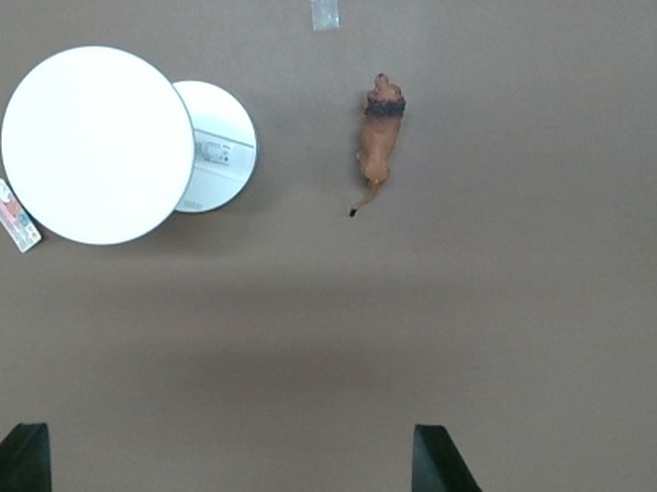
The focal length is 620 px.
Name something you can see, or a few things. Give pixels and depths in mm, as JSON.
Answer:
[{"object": "lion statue", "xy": [379, 142], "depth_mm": 534}]

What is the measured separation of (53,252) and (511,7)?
49.1cm

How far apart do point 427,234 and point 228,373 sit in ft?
0.777

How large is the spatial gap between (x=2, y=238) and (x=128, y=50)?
0.220m

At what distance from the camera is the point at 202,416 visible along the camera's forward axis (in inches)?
24.39

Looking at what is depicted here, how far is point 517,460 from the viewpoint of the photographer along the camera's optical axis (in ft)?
2.124

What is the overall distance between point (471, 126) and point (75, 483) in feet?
1.743

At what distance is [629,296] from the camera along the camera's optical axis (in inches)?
24.58

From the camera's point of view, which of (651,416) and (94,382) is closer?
(94,382)

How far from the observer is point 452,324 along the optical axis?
618 millimetres

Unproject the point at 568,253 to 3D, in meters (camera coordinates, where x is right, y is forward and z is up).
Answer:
(0.228, 0.613, -0.007)

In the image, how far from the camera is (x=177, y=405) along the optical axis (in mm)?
616

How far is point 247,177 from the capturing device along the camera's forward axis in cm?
55.0

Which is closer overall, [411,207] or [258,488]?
[411,207]

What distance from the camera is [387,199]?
1.945 feet

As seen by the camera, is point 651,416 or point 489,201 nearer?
point 489,201

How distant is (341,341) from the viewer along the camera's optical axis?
61.5 centimetres

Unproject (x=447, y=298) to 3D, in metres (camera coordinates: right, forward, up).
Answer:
(0.114, 0.614, -0.050)
